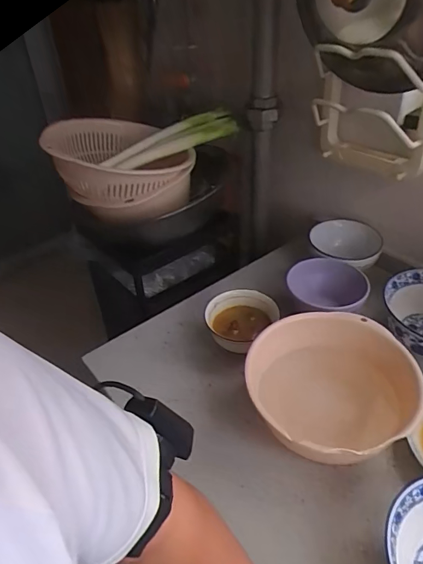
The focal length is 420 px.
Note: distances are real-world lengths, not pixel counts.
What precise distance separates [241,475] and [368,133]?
57.2cm

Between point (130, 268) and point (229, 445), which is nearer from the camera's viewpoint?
point (229, 445)

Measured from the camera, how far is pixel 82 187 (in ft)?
2.41

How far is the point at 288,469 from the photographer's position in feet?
1.82

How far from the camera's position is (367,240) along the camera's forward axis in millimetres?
812

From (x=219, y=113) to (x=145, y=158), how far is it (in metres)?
0.18

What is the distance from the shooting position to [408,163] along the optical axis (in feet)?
2.32

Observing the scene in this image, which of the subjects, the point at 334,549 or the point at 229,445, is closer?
the point at 334,549

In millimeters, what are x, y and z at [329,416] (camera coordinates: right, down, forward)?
(177, 200, 632)

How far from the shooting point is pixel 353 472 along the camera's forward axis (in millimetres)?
552

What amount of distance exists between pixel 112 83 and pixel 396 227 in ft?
3.12

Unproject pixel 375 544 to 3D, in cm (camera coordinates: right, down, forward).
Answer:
(19.2, 30.7, 49.5)

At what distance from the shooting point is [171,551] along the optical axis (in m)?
0.32

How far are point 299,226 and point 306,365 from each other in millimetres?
403

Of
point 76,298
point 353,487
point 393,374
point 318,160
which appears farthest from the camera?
point 76,298

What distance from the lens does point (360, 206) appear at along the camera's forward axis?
0.86 m

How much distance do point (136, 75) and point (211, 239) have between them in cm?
62.1

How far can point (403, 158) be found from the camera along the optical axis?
715 mm

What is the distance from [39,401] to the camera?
21.8 centimetres

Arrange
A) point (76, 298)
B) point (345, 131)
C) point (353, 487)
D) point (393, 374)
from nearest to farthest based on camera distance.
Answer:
point (353, 487)
point (393, 374)
point (345, 131)
point (76, 298)

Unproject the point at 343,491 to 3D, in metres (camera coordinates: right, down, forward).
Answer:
(0.167, 0.266, 0.536)

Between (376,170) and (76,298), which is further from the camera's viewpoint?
(76,298)

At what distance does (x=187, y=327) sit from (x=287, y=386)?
212 mm
